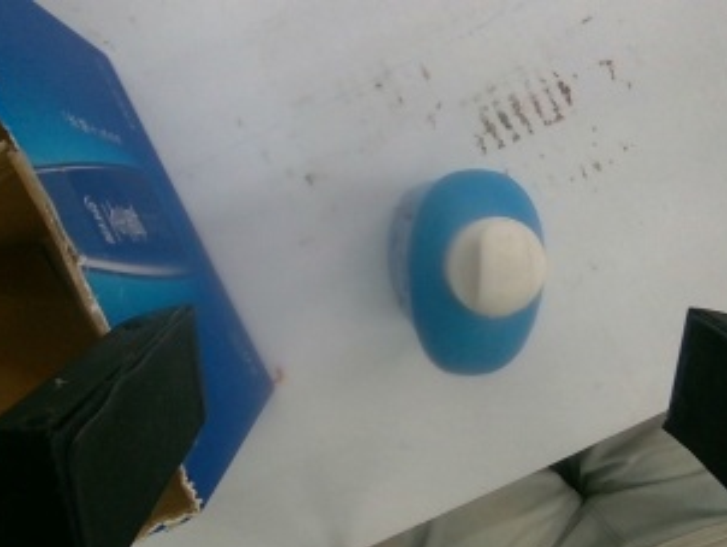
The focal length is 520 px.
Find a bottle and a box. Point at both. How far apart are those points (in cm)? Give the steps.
Bottle: at (465, 230), depth ≈ 17.3 cm
Box: at (37, 246), depth ≈ 33.7 cm
Gap across the image ≈ 25.2 cm
Depth gap = 33.7 − 17.3 = 16.4 cm
Straight-line distance = √(gap across the image² + depth gap²) = √(25.2² + 16.4²) = 30.1 cm
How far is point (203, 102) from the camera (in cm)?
34.1
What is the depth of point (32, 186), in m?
0.186
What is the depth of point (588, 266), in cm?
36.6
